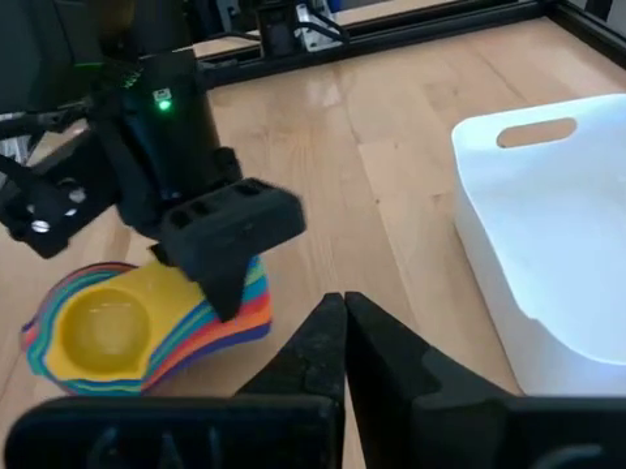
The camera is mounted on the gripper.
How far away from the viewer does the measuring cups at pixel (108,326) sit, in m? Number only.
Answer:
0.245
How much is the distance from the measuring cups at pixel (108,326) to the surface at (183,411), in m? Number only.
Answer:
0.241
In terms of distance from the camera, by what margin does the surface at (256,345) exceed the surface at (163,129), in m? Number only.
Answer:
0.105
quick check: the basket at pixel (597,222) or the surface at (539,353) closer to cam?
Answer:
surface at (539,353)
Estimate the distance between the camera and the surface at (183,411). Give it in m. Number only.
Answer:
0.034
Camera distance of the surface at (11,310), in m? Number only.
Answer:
0.350
